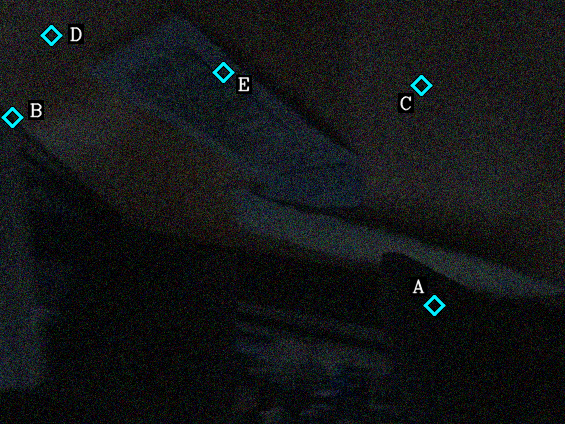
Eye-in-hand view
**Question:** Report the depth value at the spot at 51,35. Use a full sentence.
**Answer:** The spot at 51,35 appears at a camera distance of 0.096 m.

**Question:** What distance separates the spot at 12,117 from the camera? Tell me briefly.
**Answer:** The depth at the spot at 12,117 is 0.135 m.

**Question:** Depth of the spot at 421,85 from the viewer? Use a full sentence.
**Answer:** By my estimate, the spot at 421,85 is 0.085 m from the camera.

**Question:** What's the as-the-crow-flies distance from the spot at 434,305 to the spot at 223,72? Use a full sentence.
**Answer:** The actual distance between the spot at 434,305 and the spot at 223,72 is close to 0.053 m.

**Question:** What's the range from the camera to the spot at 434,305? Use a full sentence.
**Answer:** Looking through the camera, the spot at 434,305 is about 0.081 m away.

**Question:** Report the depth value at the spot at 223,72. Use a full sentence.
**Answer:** In camera coordinates, the spot at 223,72 has a depth of 0.094 m.

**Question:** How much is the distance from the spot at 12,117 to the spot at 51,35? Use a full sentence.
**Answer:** In the real scene, the spot at 12,117 and the spot at 51,35 are separated by 0.049 m, point to point.

